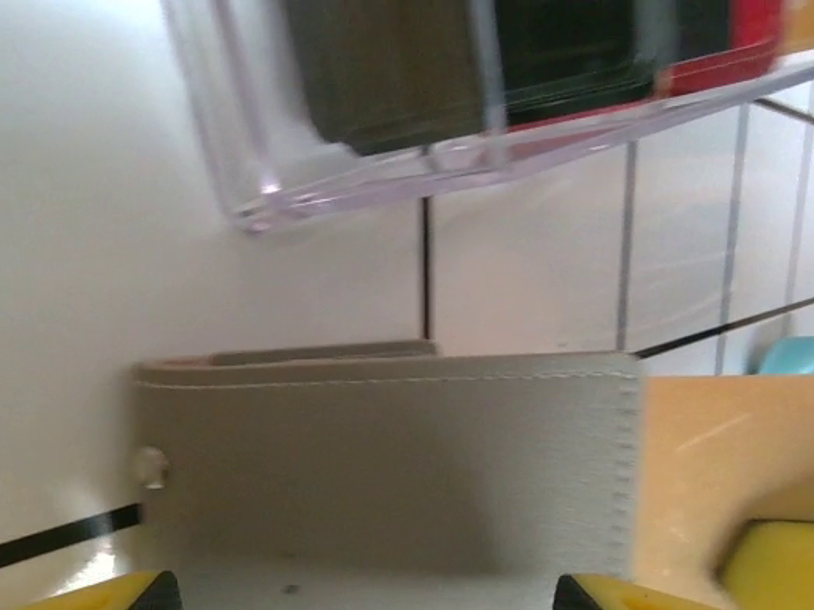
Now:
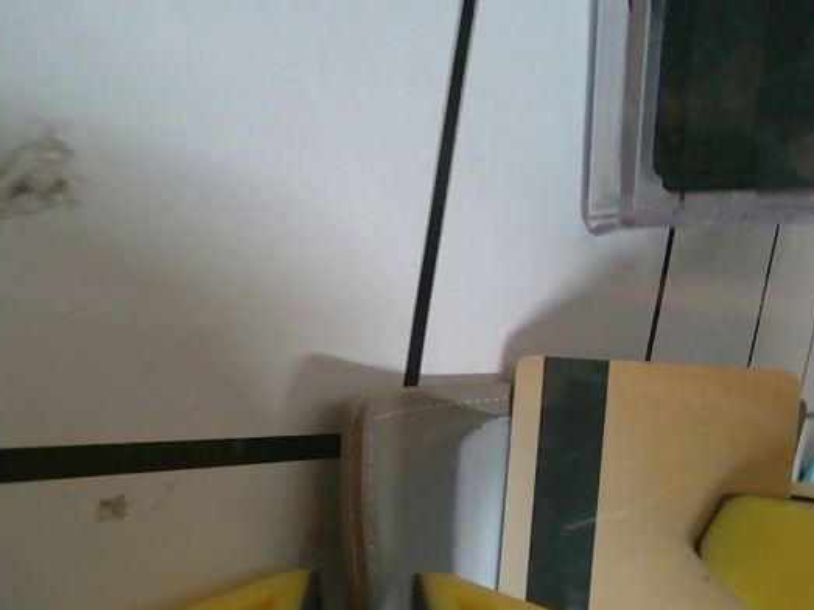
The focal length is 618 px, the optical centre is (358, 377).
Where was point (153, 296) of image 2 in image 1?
out of view
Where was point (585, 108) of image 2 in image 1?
[189, 80]
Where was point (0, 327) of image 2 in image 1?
out of view
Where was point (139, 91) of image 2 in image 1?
out of view
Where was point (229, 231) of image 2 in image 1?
out of view
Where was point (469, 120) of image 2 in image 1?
out of view
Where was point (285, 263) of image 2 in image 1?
out of view
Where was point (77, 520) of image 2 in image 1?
out of view
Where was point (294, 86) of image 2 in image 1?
out of view
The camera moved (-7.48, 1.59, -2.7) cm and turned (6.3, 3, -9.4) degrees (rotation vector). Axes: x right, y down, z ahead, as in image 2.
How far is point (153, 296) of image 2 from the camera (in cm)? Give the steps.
Match in image 1: out of view, so can't triangulate
Depth ≈ 7.4 cm
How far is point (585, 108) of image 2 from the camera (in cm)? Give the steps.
Match in image 1: (189, 80)
Lens distortion: small
With the camera's turn undone = (189, 80) rotated by (-6.3, -3, 9.4) degrees = (207, 131)
Parallax in x = 207 − 585 = -378 px
Pixels from centre = 207 − 358 = -151 px
Depth = (focal length × move right − pixels from centre × move ahead) ÷ parallax = (618 × (-7.48) − (-151) × (-2.7)) ÷ (-378) = (-4622.64 − 407.7) ÷ (-378) = -5030.34 ÷ (-378) = 13.3 cm
